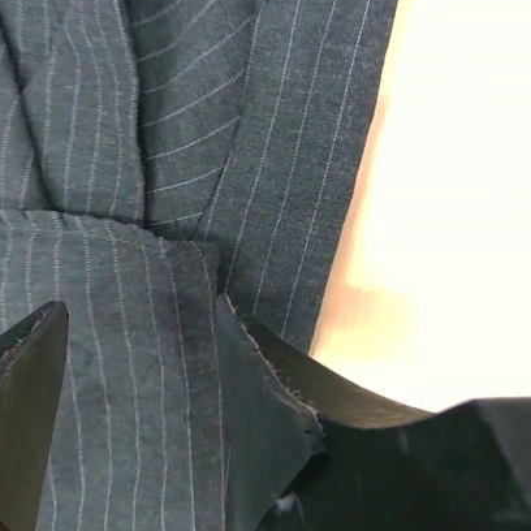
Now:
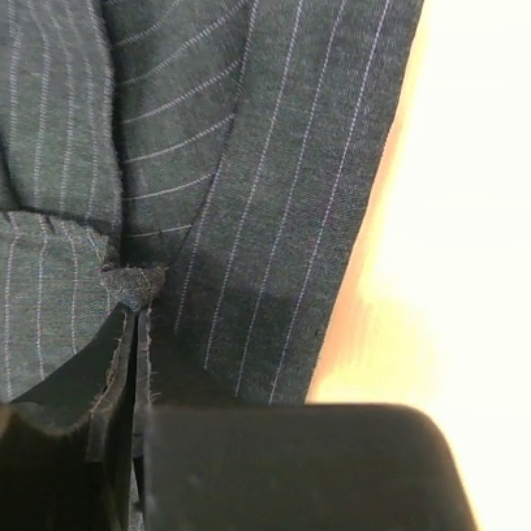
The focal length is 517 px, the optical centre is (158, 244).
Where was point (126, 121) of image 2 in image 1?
[147, 124]
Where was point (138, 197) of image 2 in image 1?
[157, 189]
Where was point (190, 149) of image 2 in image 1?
[202, 146]
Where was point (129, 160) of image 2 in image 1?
[149, 158]
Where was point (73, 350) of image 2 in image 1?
[92, 330]
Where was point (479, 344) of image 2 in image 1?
[454, 307]
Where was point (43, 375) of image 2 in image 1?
[70, 352]
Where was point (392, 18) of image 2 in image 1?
[368, 33]
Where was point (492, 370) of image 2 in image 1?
[466, 330]
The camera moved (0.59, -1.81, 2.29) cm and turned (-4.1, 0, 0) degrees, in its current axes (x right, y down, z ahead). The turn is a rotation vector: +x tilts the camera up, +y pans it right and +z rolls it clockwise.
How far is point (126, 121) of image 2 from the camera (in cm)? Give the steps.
Match in image 1: (147, 124)
Lens distortion: small
Corrected for the turn = (147, 124) rotated by (4.1, 0, 0) degrees = (147, 84)
Parallax in y = 84 - 121 = -37 px
Pixels from centre = 84 - 244 = -160 px
Depth = (focal length * move down - pixels from centre * move ahead) / parallax = (517 * (-1.81) - (-160) * 2.29) / (-37) = (-935.77 - (-366.4)) / (-37) = -569.37 / (-37) = 15.4 cm
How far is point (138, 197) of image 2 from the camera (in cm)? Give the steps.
Match in image 1: (157, 189)
Lens distortion: small
Corrected for the turn = (157, 189) rotated by (4.1, 0, 0) degrees = (157, 151)
Parallax in y = 151 - 197 = -46 px
Pixels from centre = 151 - 244 = -93 px
Depth = (focal length * move down - pixels from centre * move ahead) / parallax = (517 * (-1.81) - (-93) * 2.29) / (-46) = (-935.77 - (-212.97)) / (-46) = -722.8 / (-46) = 15.7 cm
